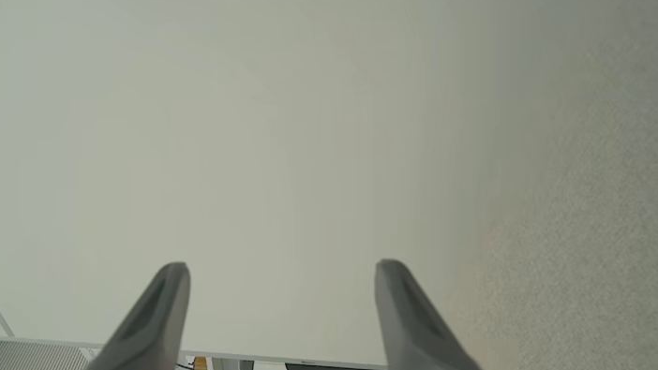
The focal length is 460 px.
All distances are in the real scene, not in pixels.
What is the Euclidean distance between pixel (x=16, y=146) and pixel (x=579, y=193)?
680 mm.

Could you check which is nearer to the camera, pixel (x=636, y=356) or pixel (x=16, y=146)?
Pixel (x=636, y=356).

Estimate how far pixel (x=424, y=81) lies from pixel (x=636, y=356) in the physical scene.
408 mm.

